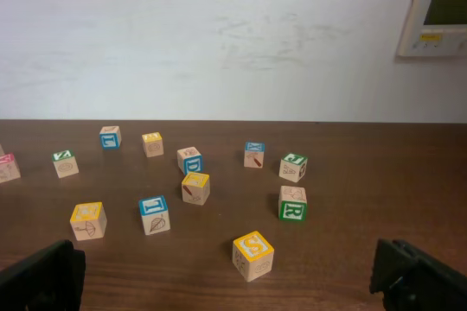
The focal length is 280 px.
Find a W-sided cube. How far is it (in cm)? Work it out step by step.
Position in the image: (153, 208)
Edge pixels: (151, 198), (158, 232)
Apparent size = √((158 - 151)² + (232 - 198)²) = 35 px
Real size ≈ 4.1 cm
Depth = focal length · real size / apparent size = 280 · 4.1 / 35 = 32.8 cm
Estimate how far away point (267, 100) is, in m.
0.594
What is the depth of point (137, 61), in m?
0.566
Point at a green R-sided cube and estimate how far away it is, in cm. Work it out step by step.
Position in the image: (291, 206)
Edge pixels: (292, 187), (292, 220)
Apparent size = 220 - 187 = 33 px
Real size ≈ 4.1 cm
Depth = focal length · real size / apparent size = 280 · 4.1 / 33 = 34.8 cm
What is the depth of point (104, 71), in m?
0.578
